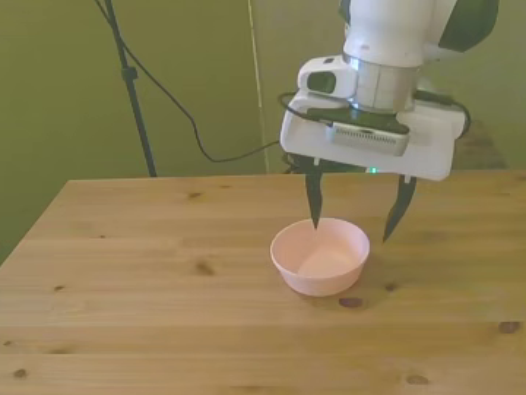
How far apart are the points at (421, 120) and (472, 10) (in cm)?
13.3
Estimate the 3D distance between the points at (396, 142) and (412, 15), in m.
0.140
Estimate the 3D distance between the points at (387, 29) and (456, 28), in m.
0.116
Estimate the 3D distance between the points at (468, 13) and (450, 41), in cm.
3.7
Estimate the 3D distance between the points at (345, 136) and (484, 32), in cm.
19.7
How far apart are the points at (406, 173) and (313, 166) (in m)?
0.110
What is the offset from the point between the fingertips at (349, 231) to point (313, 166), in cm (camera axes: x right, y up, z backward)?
-4.5, 7.9, 4.4
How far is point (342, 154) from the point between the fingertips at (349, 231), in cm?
11.2
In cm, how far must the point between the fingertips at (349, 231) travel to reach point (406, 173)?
11.3
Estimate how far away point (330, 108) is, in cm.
63.5
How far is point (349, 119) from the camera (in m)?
0.646
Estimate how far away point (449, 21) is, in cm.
64.2
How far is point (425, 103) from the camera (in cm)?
63.5
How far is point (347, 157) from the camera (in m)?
0.663
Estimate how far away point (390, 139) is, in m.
0.646
